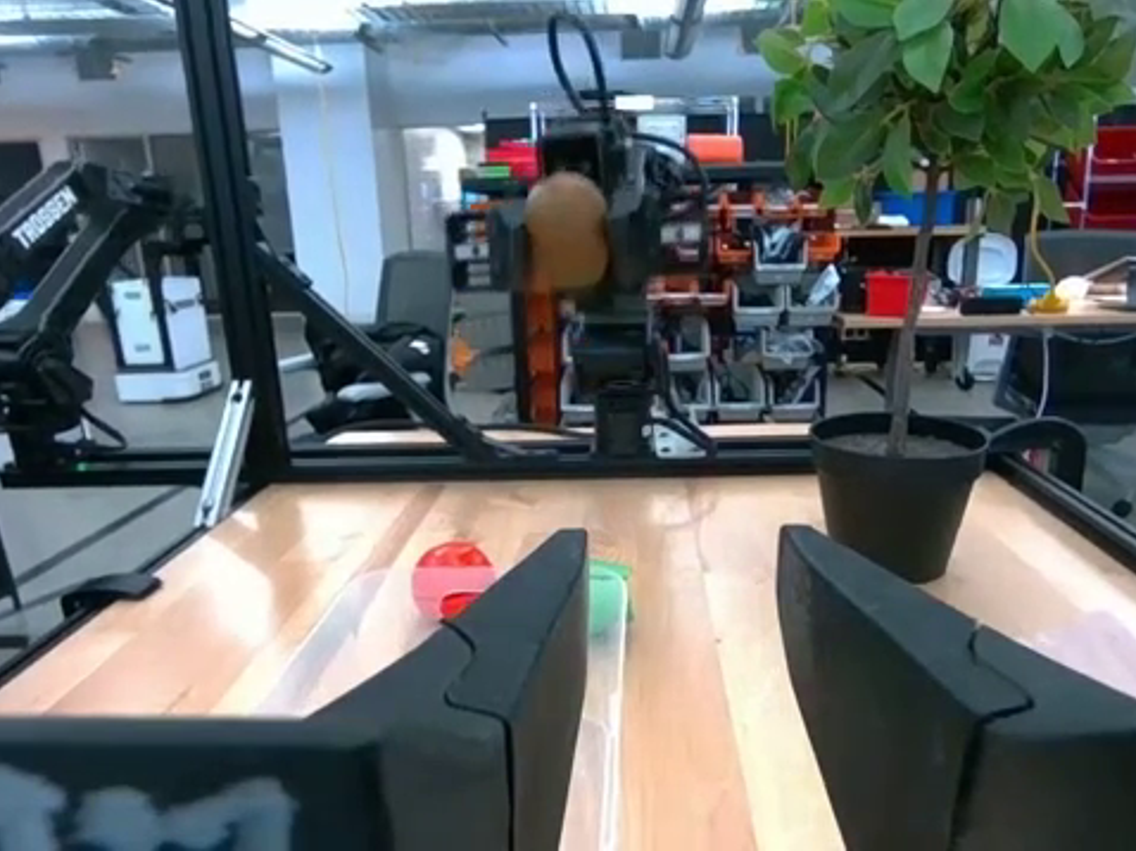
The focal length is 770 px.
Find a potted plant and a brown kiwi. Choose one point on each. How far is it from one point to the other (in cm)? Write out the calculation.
Potted plant: at (961, 86), depth ≈ 37.9 cm
Brown kiwi: at (564, 207), depth ≈ 52.1 cm
Difference across the image ≈ 20.6 cm
Depth difference = 52.1 - 37.9 = 14.2 cm
Distance = sqrt(difference across the image^2 + depth difference^2) = sqrt(20.6^2 + 14.2^2) = 25.0 cm
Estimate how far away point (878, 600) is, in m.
0.078
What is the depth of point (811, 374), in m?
2.338
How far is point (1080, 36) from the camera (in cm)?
34.7
